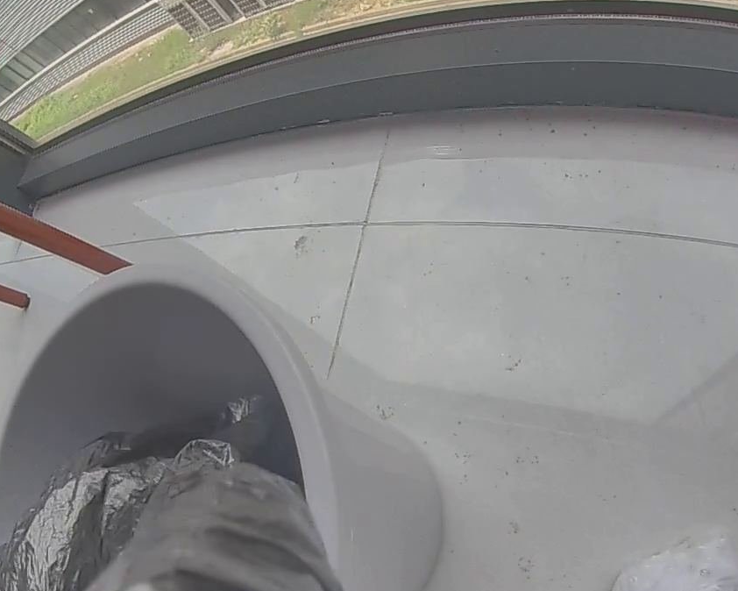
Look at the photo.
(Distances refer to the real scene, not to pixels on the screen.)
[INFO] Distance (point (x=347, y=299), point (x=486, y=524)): 23 cm
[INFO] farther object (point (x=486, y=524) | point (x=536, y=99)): Point (x=536, y=99)
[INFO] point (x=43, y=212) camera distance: 80 cm
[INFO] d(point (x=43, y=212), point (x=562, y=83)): 91 cm
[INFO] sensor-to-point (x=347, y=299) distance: 43 cm
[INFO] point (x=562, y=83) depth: 41 cm
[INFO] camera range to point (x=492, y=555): 29 cm
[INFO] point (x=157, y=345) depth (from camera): 22 cm
